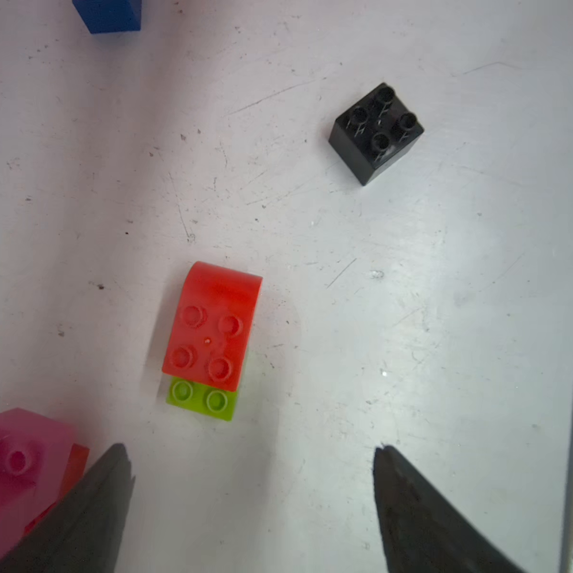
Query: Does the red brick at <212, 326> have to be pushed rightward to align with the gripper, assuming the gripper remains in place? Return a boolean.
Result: true
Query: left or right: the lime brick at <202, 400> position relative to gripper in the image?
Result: left
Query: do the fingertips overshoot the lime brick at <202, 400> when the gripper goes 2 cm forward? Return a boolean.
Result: false
